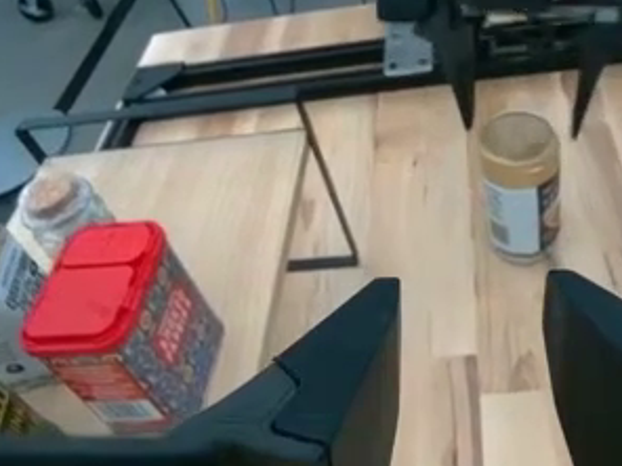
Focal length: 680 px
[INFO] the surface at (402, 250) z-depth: 22 inches
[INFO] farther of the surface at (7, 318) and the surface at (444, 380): the surface at (444, 380)
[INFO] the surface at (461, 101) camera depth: 18 inches
